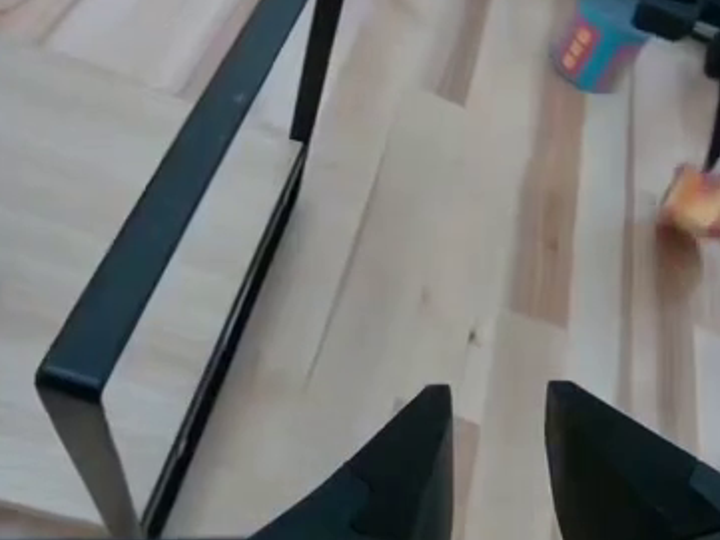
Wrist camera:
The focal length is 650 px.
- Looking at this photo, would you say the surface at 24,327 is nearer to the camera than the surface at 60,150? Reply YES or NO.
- YES
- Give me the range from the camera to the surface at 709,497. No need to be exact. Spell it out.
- sixty-one millimetres
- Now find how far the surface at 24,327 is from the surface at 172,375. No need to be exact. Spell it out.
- fifty-six millimetres
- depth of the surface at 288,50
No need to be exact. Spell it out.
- four hundred thirty-nine millimetres
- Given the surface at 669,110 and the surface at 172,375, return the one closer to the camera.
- the surface at 172,375
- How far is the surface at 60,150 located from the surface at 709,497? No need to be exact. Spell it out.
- three hundred three millimetres
